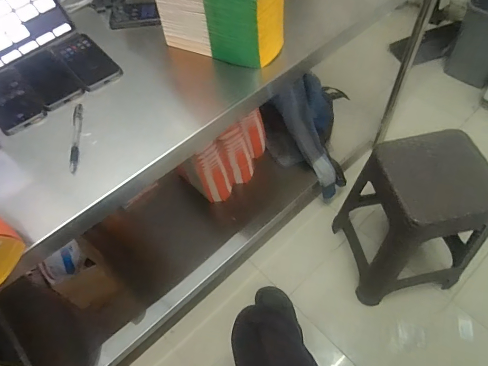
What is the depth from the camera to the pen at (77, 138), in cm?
60.6
